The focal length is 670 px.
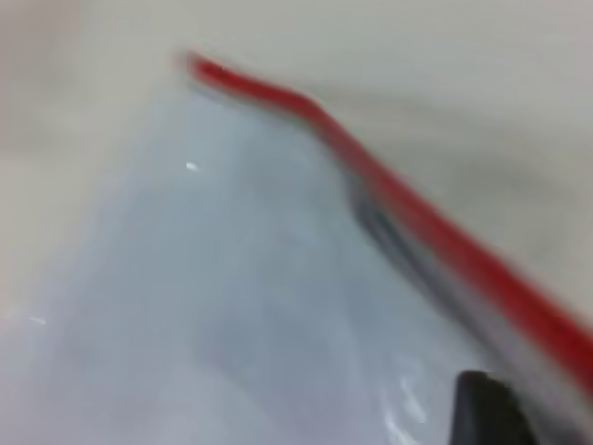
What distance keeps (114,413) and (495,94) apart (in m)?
0.199

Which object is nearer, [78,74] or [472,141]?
[472,141]

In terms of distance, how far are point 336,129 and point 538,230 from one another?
91mm

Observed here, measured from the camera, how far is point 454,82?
0.273 metres

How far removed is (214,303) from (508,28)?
16.2cm

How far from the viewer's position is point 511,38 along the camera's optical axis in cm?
27.1

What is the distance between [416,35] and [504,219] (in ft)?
0.295

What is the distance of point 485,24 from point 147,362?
0.195 m

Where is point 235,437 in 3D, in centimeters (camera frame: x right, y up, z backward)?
(-2.3, -8.0, -25.0)

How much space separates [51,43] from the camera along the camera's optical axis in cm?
37.8

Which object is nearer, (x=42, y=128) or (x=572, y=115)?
(x=572, y=115)

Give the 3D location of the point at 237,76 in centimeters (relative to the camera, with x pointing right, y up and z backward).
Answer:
(-2.7, 6.8, -31.6)

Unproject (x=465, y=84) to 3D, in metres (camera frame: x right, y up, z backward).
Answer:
(0.067, 0.055, -0.271)

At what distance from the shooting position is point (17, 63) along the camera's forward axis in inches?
15.07

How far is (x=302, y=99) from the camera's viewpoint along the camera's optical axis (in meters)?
0.297

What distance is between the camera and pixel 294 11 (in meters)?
0.316

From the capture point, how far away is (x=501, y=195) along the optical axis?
25.1 cm

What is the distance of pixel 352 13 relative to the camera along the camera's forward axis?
30.3 centimetres

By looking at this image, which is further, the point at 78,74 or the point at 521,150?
the point at 78,74

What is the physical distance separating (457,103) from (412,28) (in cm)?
4.2

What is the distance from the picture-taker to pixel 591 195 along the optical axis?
0.239 meters
